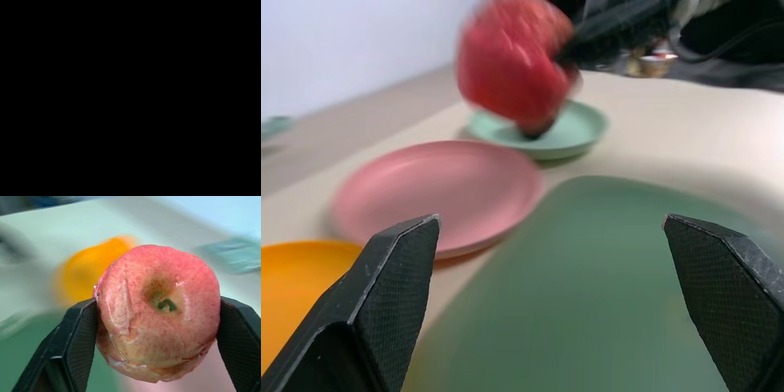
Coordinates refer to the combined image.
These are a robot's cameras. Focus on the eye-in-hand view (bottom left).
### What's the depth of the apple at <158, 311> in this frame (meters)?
Approx. 0.083 m.

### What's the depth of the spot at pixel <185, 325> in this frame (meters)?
Approx. 0.077 m.

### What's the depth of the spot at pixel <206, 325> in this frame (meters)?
Approx. 0.078 m.

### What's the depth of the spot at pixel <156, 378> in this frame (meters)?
Approx. 0.080 m.

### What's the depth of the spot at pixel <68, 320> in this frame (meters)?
Approx. 0.071 m.

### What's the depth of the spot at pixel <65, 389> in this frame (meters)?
Approx. 0.064 m.

